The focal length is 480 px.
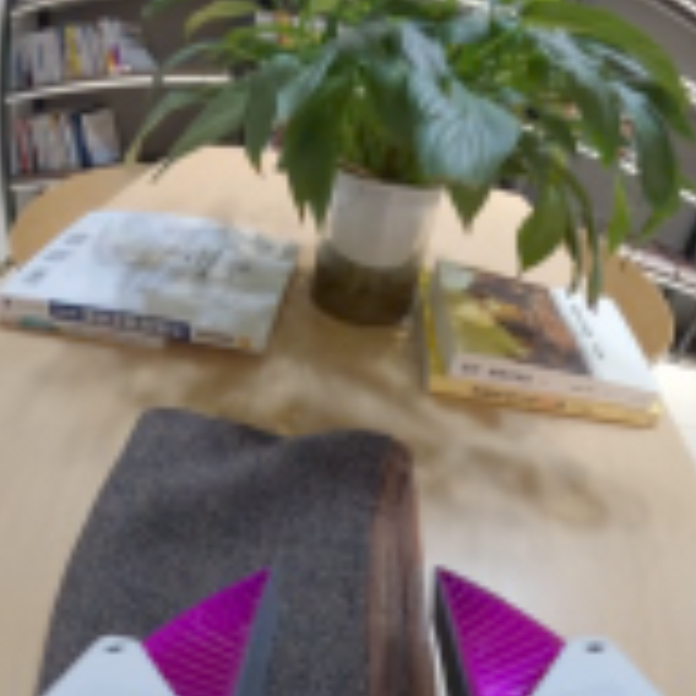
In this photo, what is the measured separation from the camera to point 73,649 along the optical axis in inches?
5.60

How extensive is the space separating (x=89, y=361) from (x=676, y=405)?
2.192 meters

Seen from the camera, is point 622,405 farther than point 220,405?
Yes

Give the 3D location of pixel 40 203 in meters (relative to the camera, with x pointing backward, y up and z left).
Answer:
(-0.636, 0.249, 0.502)

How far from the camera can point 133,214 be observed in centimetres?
47.7

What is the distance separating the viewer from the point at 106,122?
5.384 feet

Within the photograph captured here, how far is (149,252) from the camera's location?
0.415 meters

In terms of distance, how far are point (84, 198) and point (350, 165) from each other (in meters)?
0.628

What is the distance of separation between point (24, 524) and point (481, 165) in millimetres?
311

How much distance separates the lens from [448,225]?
671mm

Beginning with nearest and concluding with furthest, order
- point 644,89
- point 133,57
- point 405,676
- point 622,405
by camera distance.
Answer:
1. point 405,676
2. point 644,89
3. point 622,405
4. point 133,57

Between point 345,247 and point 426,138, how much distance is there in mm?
205

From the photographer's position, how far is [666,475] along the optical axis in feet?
1.082

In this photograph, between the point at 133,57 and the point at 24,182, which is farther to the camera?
the point at 24,182

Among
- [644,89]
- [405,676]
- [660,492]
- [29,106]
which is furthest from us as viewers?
[29,106]

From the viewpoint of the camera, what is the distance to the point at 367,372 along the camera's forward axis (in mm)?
378

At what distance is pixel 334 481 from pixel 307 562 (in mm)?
45

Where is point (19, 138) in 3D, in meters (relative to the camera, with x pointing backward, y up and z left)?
(-1.561, 0.969, 1.443)

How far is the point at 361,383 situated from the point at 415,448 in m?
0.072

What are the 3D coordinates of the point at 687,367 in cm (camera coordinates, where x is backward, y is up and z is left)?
(-202.4, -5.7, -177.8)

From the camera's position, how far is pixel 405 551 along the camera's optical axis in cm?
22.3

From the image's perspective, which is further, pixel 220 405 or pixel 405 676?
pixel 220 405

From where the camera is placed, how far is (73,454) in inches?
10.60
